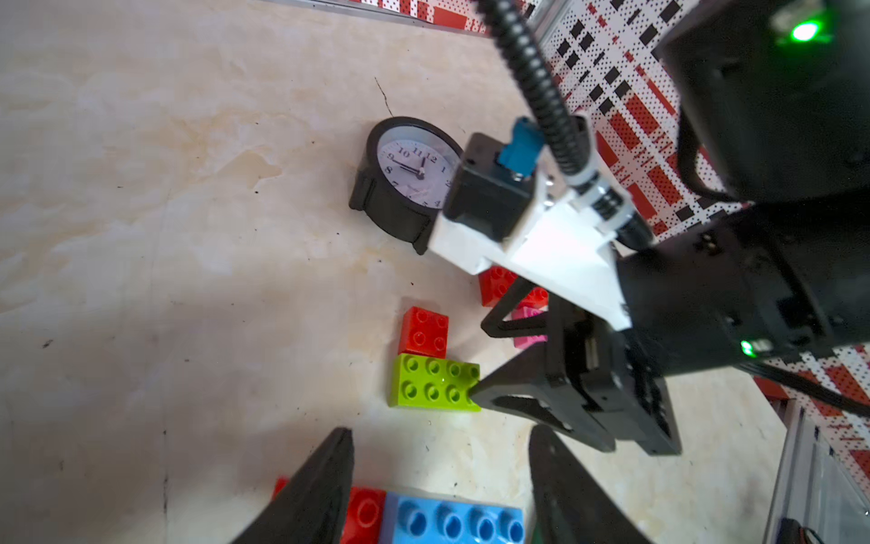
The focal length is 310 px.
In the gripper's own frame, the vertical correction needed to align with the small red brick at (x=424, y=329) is 5.2 centimetres down.
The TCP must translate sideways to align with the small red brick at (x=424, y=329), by 1.1 centimetres left.
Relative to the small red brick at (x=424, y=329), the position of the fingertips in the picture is lower.
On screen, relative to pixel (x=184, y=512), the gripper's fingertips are higher.
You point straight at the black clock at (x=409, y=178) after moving 2.6 centimetres left and 3.2 centimetres up.
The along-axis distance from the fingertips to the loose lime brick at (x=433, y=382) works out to 9.5 centimetres.
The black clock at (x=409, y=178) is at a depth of 27.2 centimetres.
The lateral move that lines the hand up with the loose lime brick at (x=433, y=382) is 0.4 centimetres left.
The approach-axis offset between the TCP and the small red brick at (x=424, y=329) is 12.2 centimetres.
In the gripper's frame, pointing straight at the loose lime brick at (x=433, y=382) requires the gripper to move down.
